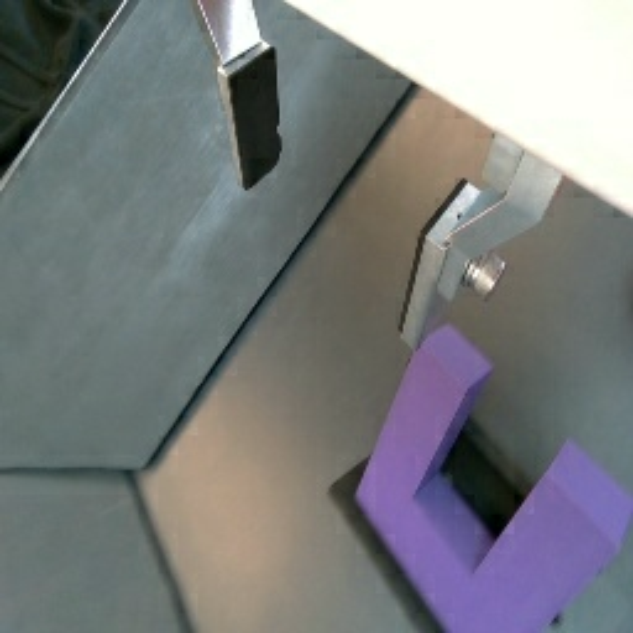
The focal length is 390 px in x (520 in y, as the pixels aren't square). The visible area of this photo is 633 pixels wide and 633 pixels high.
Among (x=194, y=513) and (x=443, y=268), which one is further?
(x=194, y=513)

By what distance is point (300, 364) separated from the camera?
1.078 feet

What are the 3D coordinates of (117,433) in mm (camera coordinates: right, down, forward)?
(-175, 81, 349)

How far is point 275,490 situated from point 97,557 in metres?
0.156

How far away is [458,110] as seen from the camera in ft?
1.098

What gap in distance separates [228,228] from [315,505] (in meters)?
0.191

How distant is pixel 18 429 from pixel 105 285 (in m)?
0.123

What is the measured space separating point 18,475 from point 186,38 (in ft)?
1.068

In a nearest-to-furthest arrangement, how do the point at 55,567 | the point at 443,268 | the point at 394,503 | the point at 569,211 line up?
the point at 443,268, the point at 394,503, the point at 569,211, the point at 55,567

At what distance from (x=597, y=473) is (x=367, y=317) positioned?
17.5 cm

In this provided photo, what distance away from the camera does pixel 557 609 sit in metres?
0.165

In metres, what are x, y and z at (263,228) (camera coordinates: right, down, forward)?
(-0.042, -0.059, 0.349)

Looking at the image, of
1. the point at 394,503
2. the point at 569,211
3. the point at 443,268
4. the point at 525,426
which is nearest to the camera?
the point at 443,268

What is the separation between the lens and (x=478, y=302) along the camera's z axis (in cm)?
28.3

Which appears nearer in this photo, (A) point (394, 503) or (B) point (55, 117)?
(A) point (394, 503)

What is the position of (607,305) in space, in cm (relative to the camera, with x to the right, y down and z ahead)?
(19.4, -0.5, 24.9)

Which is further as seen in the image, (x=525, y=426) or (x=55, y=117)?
(x=55, y=117)

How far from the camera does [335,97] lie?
34.6cm

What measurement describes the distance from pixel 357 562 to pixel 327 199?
0.747 ft

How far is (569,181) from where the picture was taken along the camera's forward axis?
0.280 meters

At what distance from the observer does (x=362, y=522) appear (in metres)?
0.241

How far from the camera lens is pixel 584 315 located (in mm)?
253

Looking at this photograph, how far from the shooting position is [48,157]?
0.319m
